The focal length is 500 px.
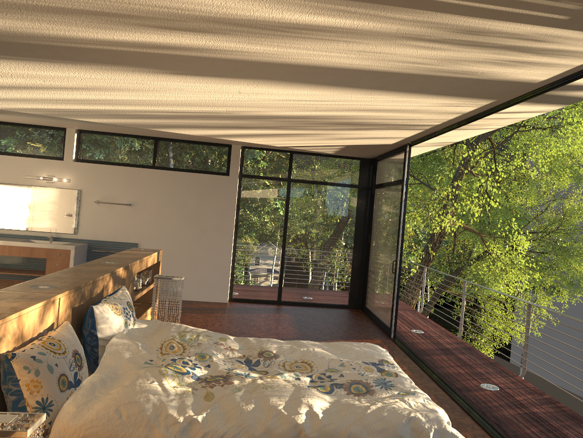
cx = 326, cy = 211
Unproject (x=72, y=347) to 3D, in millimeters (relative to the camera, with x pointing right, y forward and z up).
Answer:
(-1216, 2406, -650)

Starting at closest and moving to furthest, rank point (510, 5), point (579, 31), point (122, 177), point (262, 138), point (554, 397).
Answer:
1. point (510, 5)
2. point (579, 31)
3. point (262, 138)
4. point (122, 177)
5. point (554, 397)

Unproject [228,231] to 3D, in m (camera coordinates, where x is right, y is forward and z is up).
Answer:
(-1.54, 7.88, -0.32)

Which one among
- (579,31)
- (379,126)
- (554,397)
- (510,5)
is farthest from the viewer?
(554,397)

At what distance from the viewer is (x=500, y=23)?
204 centimetres

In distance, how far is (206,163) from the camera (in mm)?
7917

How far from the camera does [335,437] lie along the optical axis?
86.0 inches

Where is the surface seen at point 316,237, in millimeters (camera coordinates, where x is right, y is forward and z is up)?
(-161, 8182, -423)

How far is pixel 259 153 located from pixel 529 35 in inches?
243

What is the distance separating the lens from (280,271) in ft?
26.6

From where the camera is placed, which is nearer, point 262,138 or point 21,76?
point 21,76

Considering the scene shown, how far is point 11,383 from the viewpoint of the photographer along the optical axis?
80.1 inches

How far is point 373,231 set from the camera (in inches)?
311

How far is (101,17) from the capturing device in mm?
1694

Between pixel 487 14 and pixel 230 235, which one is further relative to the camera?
pixel 230 235

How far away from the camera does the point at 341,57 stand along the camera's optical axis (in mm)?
2365

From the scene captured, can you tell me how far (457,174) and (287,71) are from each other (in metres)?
10.8

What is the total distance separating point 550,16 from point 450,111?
7.04ft

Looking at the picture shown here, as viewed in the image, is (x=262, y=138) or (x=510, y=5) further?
(x=262, y=138)

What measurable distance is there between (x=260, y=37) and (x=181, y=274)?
6.34 m

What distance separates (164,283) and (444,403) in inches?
102

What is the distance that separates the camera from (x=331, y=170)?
26.9 feet

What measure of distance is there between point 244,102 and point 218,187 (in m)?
4.79
